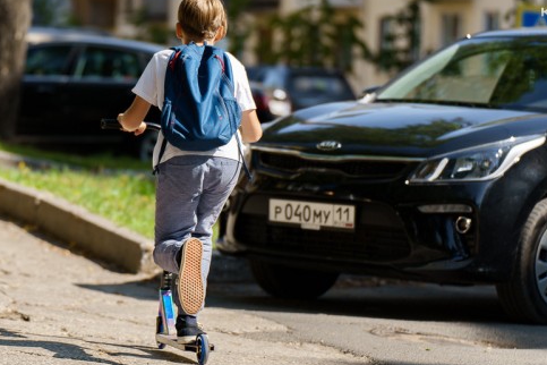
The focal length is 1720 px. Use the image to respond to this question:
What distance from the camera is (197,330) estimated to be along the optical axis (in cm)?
697

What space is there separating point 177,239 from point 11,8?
43.0ft

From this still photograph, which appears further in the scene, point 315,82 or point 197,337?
point 315,82

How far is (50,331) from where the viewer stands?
304 inches

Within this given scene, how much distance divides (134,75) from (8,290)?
11.7 metres

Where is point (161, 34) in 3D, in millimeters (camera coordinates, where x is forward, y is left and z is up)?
(53535, 3481, 4590)

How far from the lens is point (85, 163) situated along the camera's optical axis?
1755 cm

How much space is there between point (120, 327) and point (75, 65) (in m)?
12.8

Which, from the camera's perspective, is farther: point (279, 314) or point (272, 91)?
point (272, 91)

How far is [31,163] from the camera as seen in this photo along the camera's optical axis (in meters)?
16.6

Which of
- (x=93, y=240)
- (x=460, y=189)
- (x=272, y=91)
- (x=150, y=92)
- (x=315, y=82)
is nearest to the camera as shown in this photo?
(x=150, y=92)

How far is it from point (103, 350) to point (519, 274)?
274cm

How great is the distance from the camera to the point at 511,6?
146ft

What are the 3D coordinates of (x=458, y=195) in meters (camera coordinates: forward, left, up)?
(8.87, -0.95, -0.07)

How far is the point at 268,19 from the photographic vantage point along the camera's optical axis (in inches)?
1877

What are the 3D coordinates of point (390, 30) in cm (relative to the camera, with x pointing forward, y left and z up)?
(5160, -348, 454)

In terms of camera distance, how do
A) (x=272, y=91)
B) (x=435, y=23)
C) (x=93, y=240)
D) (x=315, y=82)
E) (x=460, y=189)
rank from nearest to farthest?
(x=460, y=189)
(x=93, y=240)
(x=272, y=91)
(x=315, y=82)
(x=435, y=23)

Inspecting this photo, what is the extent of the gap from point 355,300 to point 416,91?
1.33 m

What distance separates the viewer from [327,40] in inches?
1832

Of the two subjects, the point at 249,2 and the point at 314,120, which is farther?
the point at 249,2

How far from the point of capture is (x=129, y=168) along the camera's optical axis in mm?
17438

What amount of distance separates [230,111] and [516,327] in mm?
2958

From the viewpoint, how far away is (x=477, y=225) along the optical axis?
8882 millimetres
